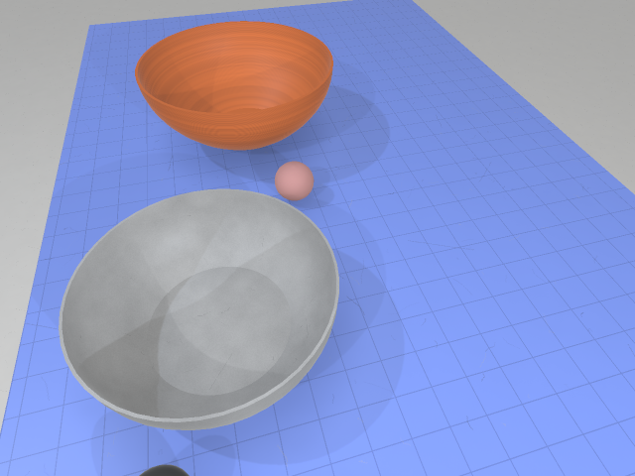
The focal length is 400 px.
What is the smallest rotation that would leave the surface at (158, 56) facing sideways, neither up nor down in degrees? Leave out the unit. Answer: 8
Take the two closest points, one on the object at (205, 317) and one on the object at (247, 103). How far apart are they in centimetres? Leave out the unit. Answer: 6.7
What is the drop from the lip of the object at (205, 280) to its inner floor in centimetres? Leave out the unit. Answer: 5.3
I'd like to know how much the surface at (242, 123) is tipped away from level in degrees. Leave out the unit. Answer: 82
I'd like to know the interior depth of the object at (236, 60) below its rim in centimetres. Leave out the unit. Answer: 7.4
